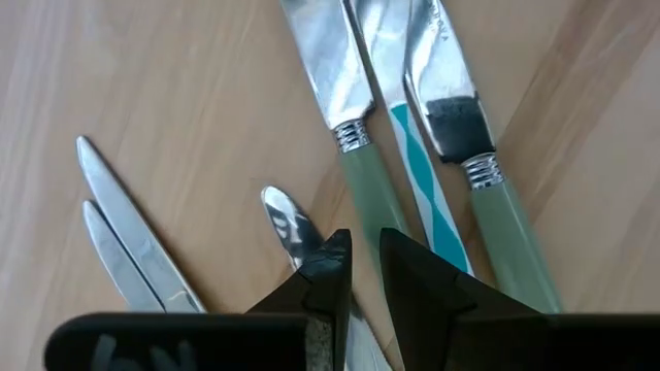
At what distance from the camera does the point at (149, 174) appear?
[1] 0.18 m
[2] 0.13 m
2

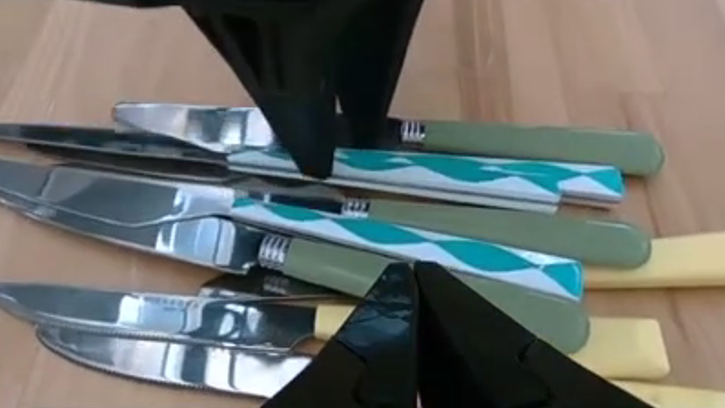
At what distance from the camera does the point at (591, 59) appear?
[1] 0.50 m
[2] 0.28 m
2

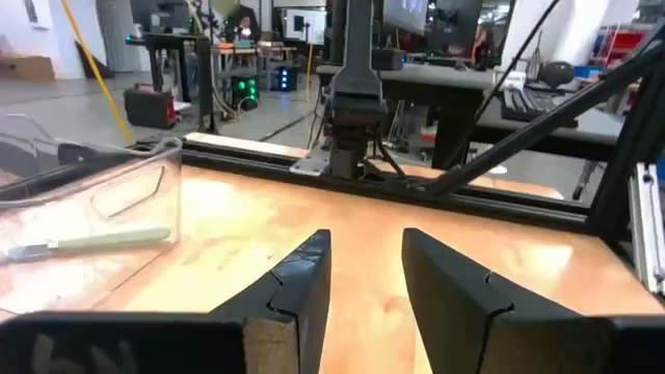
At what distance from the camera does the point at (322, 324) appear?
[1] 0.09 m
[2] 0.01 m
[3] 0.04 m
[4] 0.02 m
1

